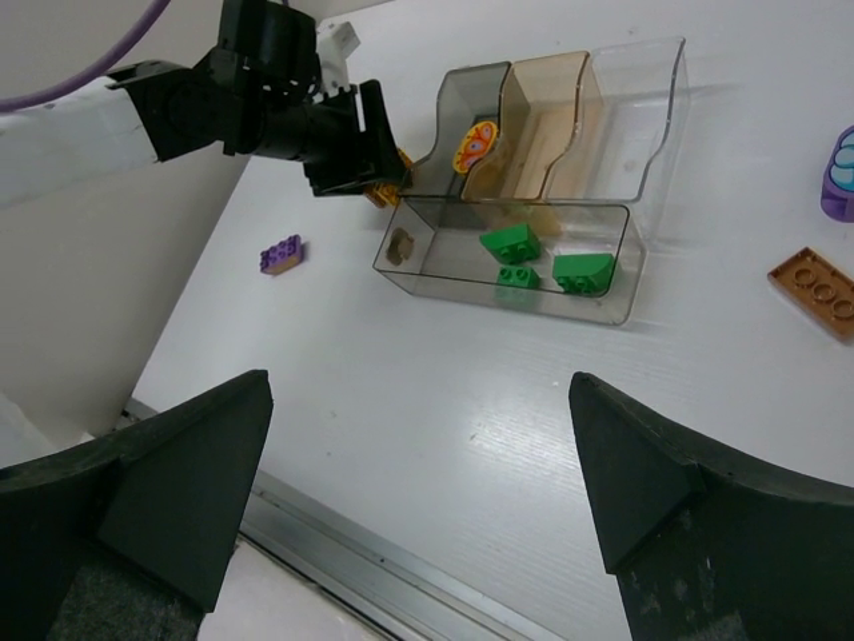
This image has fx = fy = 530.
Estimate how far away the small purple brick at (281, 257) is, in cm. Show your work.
Actual size ≈ 6.7 cm
Opposite edges: (260, 269), (304, 245)
Size in the image = √((304 − 260)² + (269 − 245)²) = 50 px
Depth = focal length × actual size ÷ size in the image = 530 × 6.7 ÷ 50 = 71.0 cm
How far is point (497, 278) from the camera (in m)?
0.504
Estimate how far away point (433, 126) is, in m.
0.639
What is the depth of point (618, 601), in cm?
10.9
